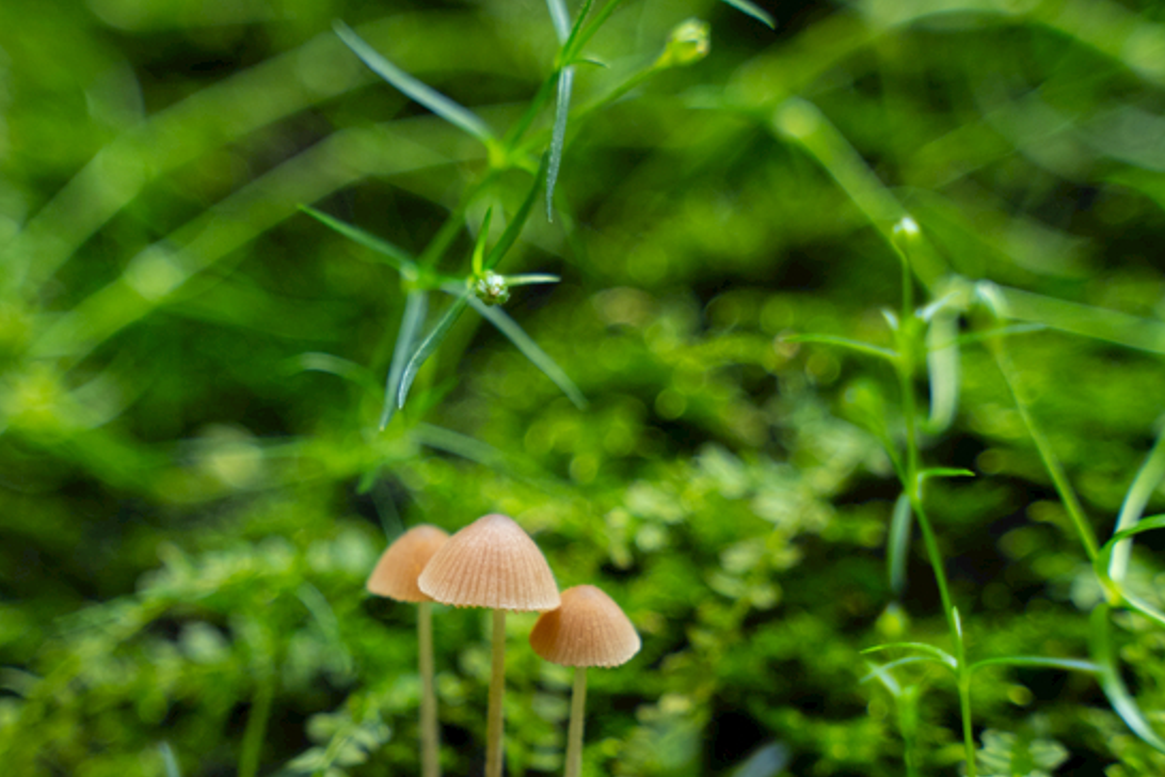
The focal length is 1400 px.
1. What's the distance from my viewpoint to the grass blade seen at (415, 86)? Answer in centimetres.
Approx. 12.0 cm.
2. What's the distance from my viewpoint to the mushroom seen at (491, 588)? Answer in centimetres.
Approx. 9.8 cm.
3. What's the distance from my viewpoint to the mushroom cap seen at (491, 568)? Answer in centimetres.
Approx. 9.9 cm.
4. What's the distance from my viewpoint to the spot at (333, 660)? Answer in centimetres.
Approx. 13.8 cm.
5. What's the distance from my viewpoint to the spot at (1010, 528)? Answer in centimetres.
Approx. 14.6 cm.
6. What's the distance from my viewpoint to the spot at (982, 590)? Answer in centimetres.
Approx. 14.1 cm.
